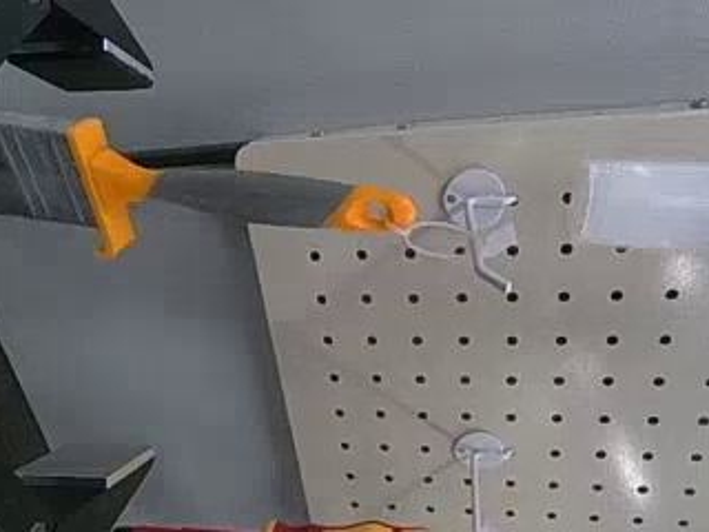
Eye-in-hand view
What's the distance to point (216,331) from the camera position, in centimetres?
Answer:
It's roughly 36.5 centimetres from the lens.
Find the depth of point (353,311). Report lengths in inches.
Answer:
It's roughly 11.8 inches from the lens.
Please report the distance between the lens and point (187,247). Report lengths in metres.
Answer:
I'd say 0.342 metres.
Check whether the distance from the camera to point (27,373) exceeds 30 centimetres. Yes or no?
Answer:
yes
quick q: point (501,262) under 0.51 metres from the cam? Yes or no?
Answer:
yes
